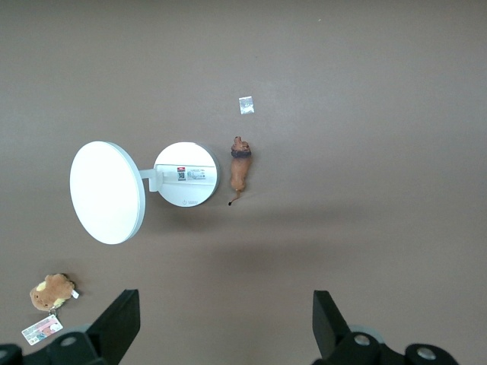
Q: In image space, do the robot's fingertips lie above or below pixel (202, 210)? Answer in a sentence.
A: In the photo, the robot's fingertips are below pixel (202, 210).
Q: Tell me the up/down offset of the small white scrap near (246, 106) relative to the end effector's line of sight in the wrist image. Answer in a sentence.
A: You need 17.4 cm up.
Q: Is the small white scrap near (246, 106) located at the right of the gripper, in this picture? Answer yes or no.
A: yes
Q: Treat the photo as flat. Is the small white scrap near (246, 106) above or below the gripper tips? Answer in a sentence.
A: The small white scrap near (246, 106) appears above the gripper tips in the photo.
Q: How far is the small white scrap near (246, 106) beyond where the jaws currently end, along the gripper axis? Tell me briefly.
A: About 39.1 cm.
